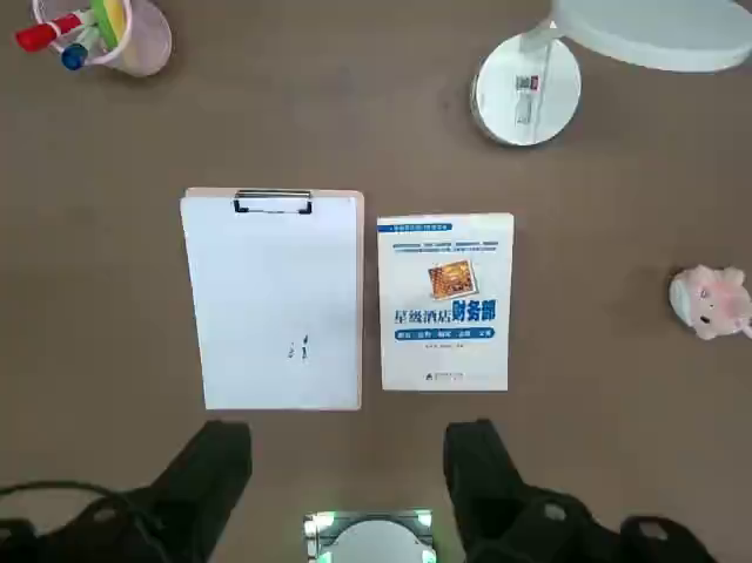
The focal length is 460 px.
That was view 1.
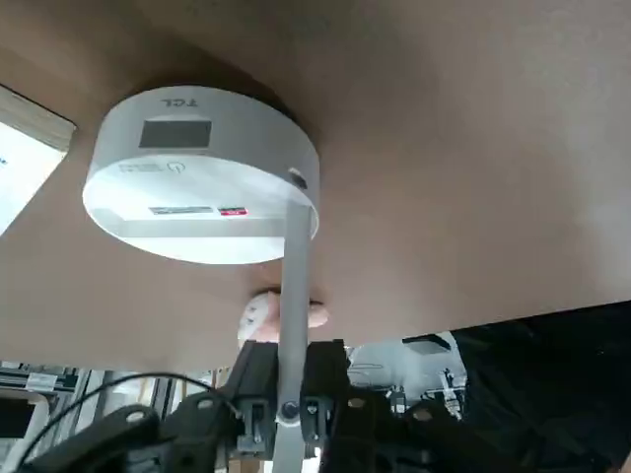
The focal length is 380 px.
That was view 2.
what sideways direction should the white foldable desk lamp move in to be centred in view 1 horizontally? left
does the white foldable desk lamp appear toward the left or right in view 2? left
